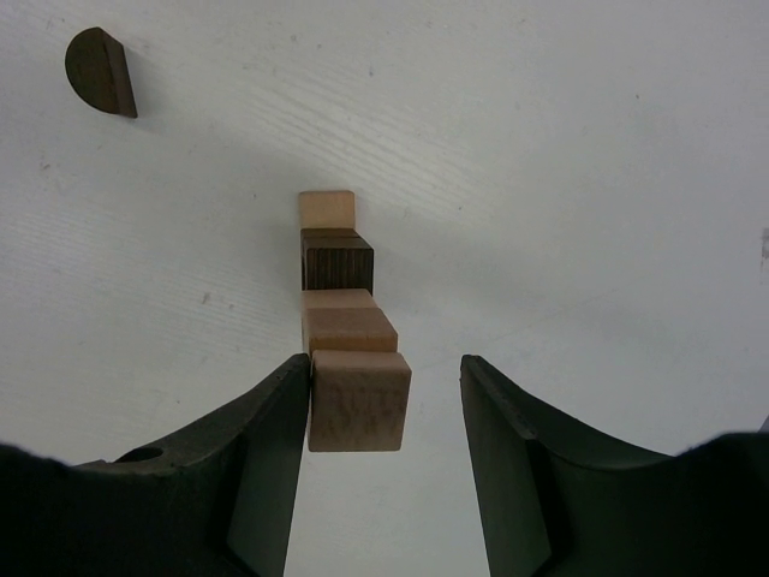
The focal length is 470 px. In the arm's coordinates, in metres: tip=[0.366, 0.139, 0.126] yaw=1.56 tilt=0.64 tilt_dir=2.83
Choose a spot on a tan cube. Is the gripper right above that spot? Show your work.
Tan cube: at (358, 387)
Where the gripper would land: (388, 350)
Error right in the image ≈ -0.011 m
Error up in the image ≈ -0.007 m
Image right, in the arm's axes = (cos(yaw), sin(yaw)) = (cos(1.56), sin(1.56)) = (0.011, 1.000)
Image up, in the arm's axes = (-sin(yaw), cos(yaw)) = (-1.000, 0.011)
Move = error right × image right + error up × image up = -0.011 × (0.011, 1.000) + (-0.007) × (-1.000, 0.011) = (0.007, -0.011) m
Target = tip + move = (0.366, 0.139) + (0.007, -0.011) = (0.373, 0.128) m
Distance to move = √(0.007² + (-0.011)²) = 0.013 m
Lined up (within 0.02 m)? 0.013 < 0.02, so yes
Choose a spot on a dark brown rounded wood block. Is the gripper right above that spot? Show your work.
Dark brown rounded wood block: at (94, 60)
Where the gripper would land: (388, 350)
Error right in the image ≈ -0.108 m
Error up in the image ≈ 0.102 m
Image right, in the arm's axes = (cos(yaw), sin(yaw)) = (cos(1.56), sin(1.56)) = (0.011, 1.000)
Image up, in the arm's axes = (-sin(yaw), cos(yaw)) = (-1.000, 0.011)
Move = error right × image right + error up × image up = -0.108 × (0.011, 1.000) + 0.102 × (-1.000, 0.011) = (-0.103, -0.107) m
Target = tip + move = (0.366, 0.139) + (-0.103, -0.107) = (0.263, 0.032) m
Distance to move = √((-0.103)² + (-0.107)²) = 0.149 m
Lined up (within 0.02 m)? 0.149 ≥ 0.02, so no
